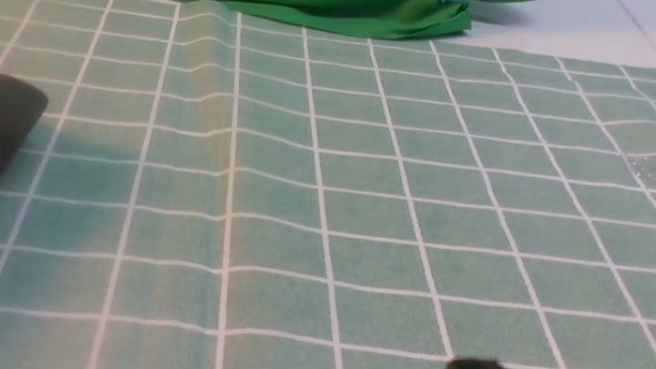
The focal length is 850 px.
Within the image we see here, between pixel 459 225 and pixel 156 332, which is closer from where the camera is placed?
pixel 156 332

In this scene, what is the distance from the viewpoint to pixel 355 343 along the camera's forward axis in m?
0.36

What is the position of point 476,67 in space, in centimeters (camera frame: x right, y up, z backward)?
(10.5, 8.3, -61.4)

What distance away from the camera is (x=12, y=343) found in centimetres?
32.4

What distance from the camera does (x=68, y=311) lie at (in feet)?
1.13

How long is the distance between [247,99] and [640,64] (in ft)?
1.03

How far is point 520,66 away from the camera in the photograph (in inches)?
24.67

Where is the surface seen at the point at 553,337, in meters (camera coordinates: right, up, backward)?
(0.101, -0.069, -0.390)

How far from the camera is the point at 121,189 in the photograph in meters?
0.42

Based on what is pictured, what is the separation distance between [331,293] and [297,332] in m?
0.03

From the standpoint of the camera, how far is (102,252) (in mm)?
376

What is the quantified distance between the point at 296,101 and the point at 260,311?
200mm

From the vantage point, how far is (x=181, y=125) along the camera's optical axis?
47.6 centimetres

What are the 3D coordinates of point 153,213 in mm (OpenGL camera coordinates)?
(-84, -14, -405)

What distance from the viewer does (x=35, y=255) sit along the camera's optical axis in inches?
14.47

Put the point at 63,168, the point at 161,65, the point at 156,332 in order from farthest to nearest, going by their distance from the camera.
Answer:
the point at 161,65, the point at 63,168, the point at 156,332

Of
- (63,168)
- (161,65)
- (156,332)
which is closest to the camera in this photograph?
(156,332)

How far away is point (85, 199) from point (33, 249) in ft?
0.14

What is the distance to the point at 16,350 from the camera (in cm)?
32.2

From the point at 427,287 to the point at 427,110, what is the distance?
0.18 m

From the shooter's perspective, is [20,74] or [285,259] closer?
[285,259]

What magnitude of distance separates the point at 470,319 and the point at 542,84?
0.27 metres

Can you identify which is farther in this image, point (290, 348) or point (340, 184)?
point (340, 184)
